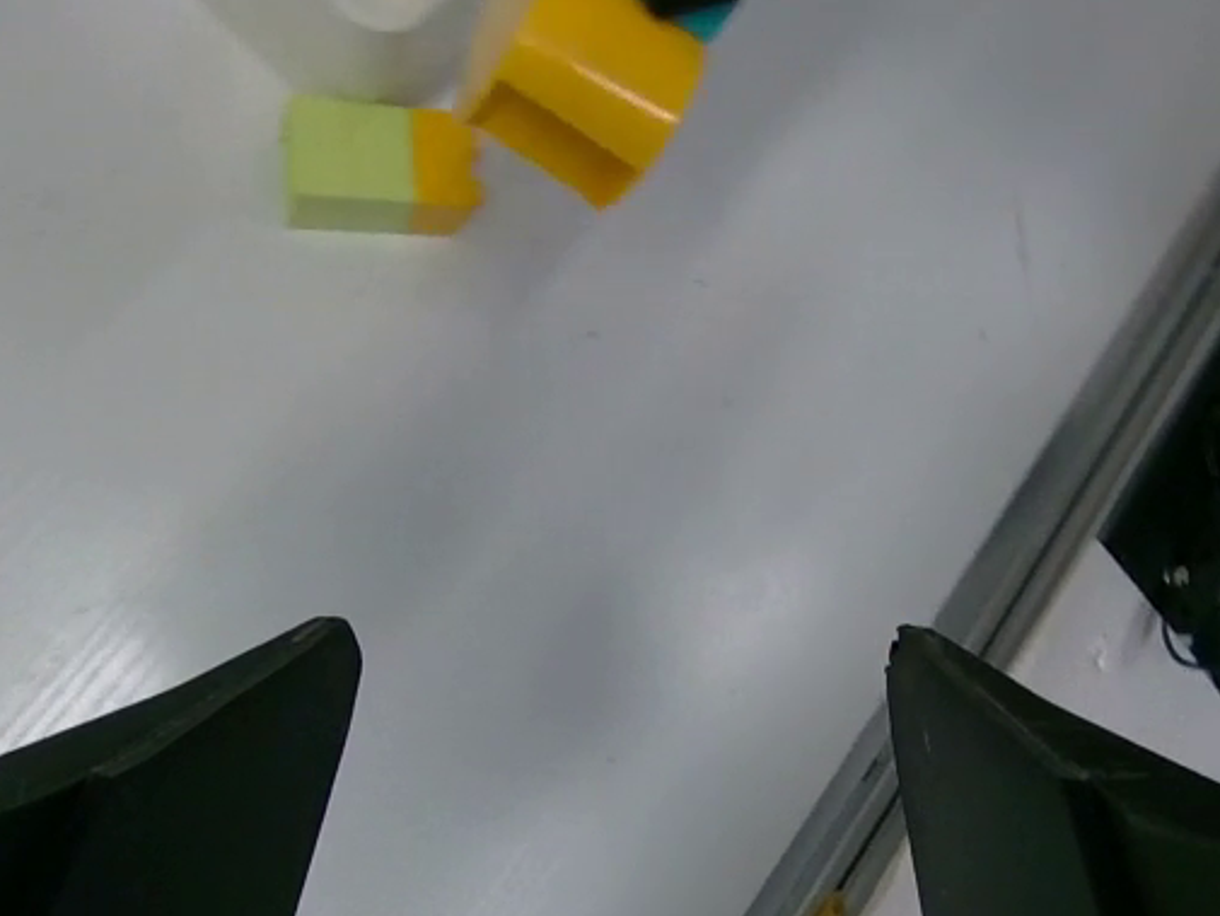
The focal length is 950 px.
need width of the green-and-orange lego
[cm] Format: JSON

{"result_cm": 4.0}

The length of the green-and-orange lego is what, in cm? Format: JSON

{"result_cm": 5.9}

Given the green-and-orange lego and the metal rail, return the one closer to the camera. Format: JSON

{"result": "green-and-orange lego"}

